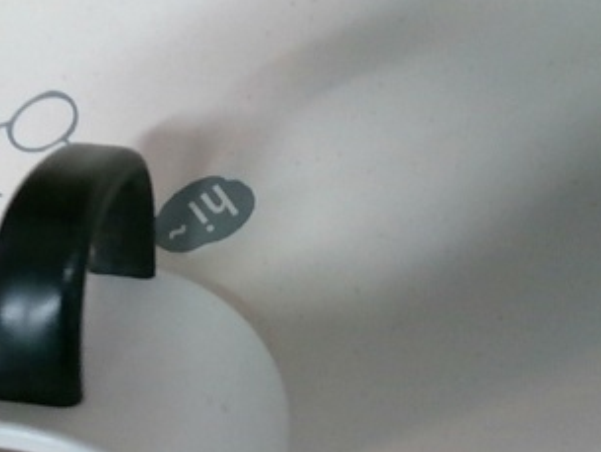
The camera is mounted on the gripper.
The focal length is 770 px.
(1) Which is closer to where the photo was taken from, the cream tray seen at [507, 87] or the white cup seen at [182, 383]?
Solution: The white cup is the nearer one.
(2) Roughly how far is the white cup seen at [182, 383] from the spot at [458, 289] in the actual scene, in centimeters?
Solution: That's roughly 8.2 cm.
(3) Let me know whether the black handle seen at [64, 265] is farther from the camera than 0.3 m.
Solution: No.
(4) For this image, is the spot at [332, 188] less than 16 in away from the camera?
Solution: Yes.
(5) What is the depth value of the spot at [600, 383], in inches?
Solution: Roughly 8.0 in from the viewpoint.
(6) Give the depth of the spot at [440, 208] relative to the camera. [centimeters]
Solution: About 18.8 cm.
